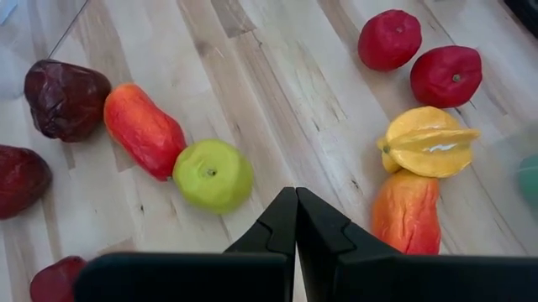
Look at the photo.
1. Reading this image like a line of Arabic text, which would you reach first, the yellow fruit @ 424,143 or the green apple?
the yellow fruit
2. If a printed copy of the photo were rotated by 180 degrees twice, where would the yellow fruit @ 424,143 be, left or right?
right
